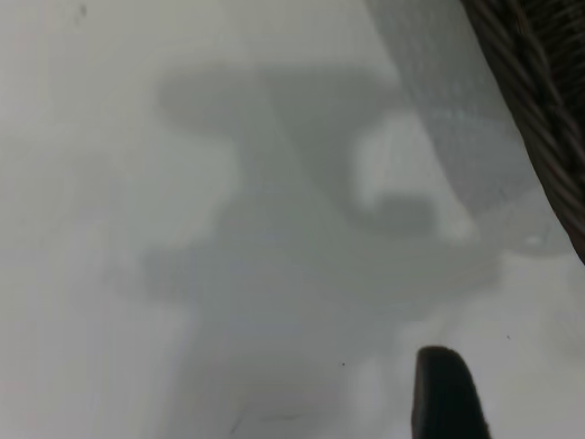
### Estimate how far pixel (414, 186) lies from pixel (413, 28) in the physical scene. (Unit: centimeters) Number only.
7.0

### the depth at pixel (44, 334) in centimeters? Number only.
31.7

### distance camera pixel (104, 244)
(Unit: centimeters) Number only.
31.3

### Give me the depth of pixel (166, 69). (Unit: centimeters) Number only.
30.7

